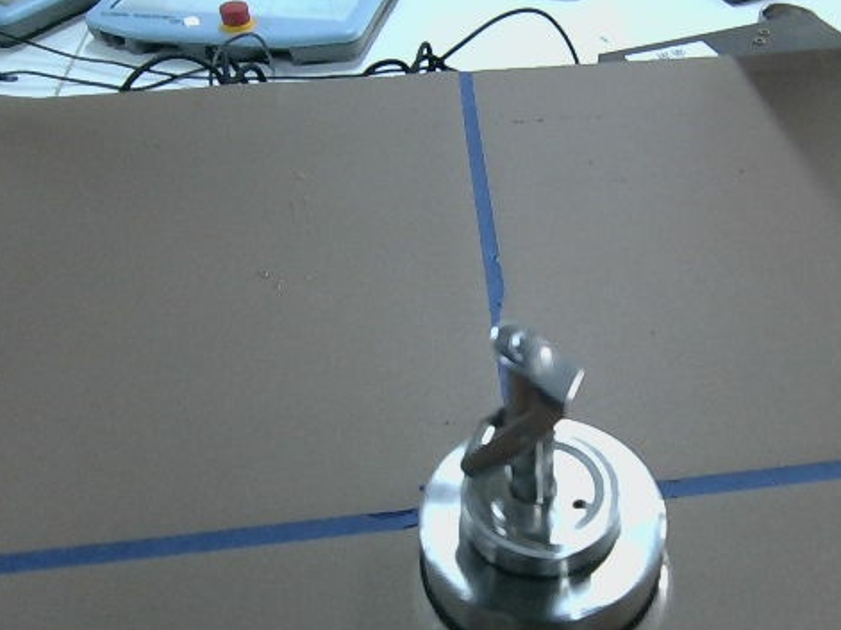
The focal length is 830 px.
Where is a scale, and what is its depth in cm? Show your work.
Position in the image: (311, 13)
Endpoints: (88, 15), (383, 15)
Size in pixels = 383 - 88 = 295 px
Actual size: about 33.1 cm
Depth = focal length * actual size / size in pixels = 830 * 33.1 / 295 = 93.1 cm
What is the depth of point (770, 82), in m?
0.679
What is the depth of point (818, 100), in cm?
65.7
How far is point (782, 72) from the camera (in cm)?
69.0
